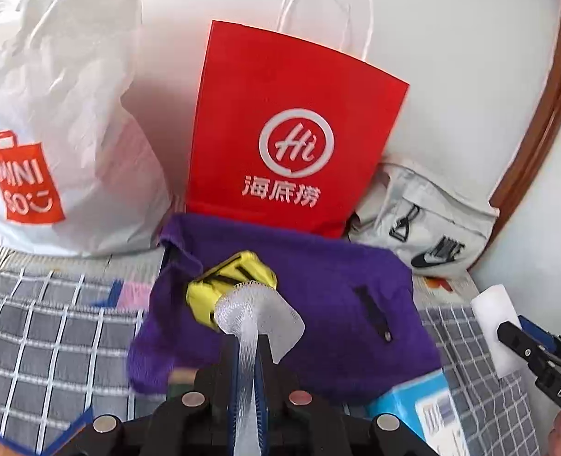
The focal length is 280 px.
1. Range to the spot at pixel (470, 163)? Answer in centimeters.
approx. 53.1 centimetres
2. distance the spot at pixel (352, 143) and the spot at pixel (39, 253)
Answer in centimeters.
approx. 40.2 centimetres
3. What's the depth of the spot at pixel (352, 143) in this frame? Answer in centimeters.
approx. 32.3 centimetres
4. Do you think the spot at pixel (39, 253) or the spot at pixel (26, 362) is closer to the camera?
the spot at pixel (26, 362)
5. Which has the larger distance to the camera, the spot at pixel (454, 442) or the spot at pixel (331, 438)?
the spot at pixel (454, 442)
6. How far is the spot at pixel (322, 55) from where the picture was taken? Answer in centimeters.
approx. 25.2 centimetres
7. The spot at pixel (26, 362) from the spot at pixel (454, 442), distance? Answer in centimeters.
approx. 43.9 centimetres
